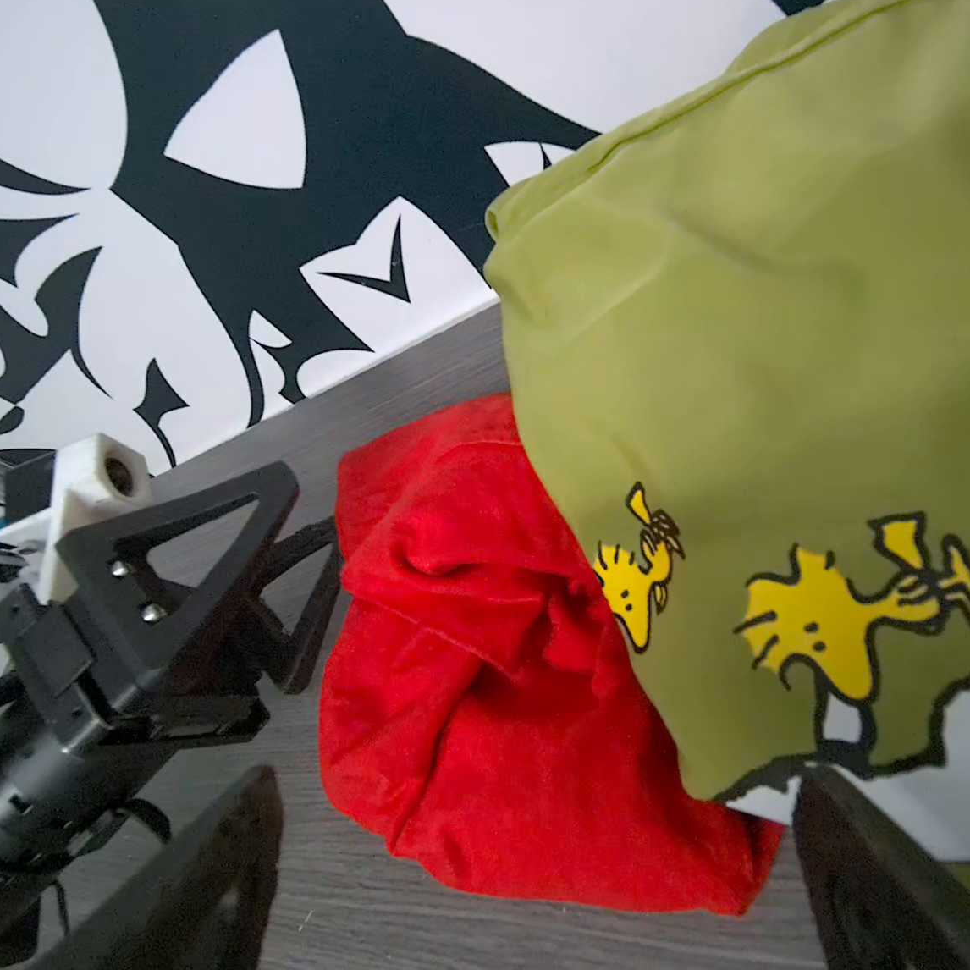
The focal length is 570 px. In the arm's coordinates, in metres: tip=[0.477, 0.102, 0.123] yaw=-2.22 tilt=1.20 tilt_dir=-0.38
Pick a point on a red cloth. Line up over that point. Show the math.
Red cloth: pixel (497, 749)
Spot straight below the gripper: (724, 839)
Error right in the picture ~ -0.055 m
Error up in the picture ~ 0.023 m
Picture right, in the arm's axes = (cos(yaw), sin(yaw)) = (cos(-2.22), sin(-2.22)) = (-0.605, -0.797)
Picture up, in the arm's axes = (-sin(yaw), cos(yaw)) = (0.797, -0.605)
Move = error right * picture right + error up * picture up = -0.055 * (-0.605, -0.797) + 0.023 * (0.797, -0.605) = (0.052, 0.030) m
Target = tip + move = (0.477, 0.102) + (0.052, 0.030) = (0.529, 0.132) m
Distance to move = sqrt(0.052**2 + 0.030**2) = 0.060 m
Already lined up (within 0.02 m)? 0.060 >= 0.02, so no
